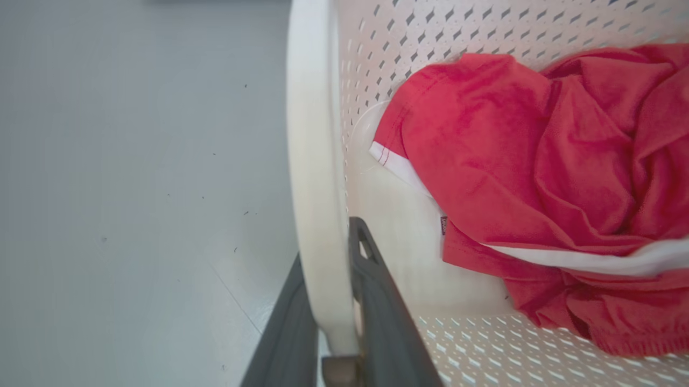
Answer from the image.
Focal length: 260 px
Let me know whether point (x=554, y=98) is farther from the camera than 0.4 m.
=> No.
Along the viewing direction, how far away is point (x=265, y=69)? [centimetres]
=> 23.9 cm.
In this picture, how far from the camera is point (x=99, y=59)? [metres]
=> 0.226 m.
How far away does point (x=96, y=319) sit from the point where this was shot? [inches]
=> 8.1 in.
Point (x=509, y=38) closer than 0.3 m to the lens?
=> Yes.
